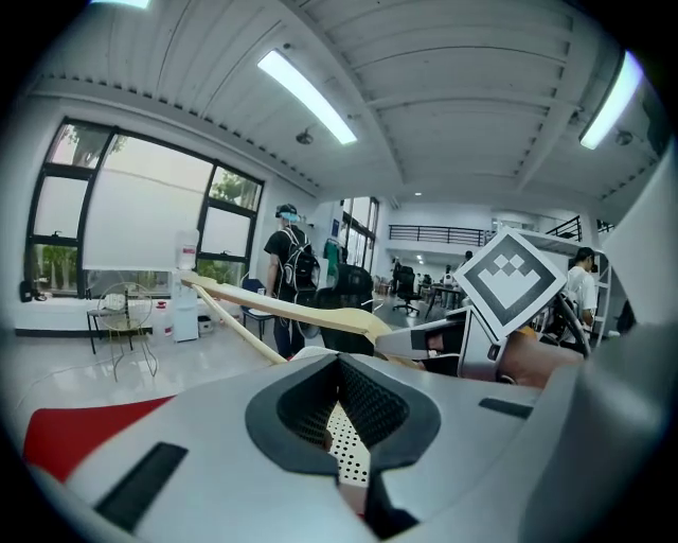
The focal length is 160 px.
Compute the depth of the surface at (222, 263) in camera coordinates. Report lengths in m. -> 2.41 m
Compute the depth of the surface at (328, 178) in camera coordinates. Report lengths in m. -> 3.04 m
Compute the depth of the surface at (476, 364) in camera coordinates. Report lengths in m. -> 0.09 m
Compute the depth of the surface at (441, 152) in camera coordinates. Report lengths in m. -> 1.72 m
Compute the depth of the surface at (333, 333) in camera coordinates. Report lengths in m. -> 0.79 m
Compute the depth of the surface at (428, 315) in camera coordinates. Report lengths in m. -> 3.42 m
